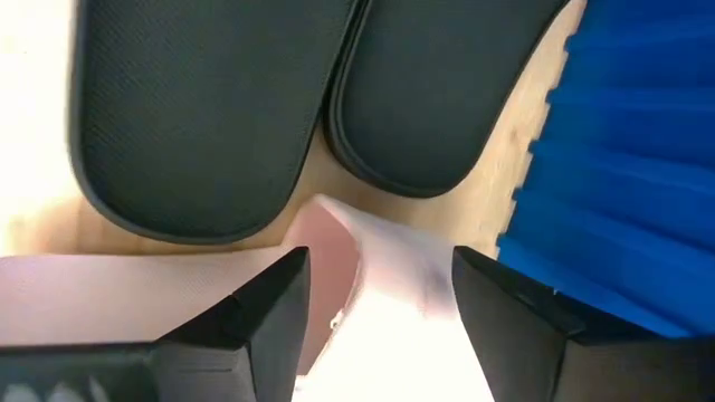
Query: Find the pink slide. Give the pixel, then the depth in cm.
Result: 380,268, 10.9 cm
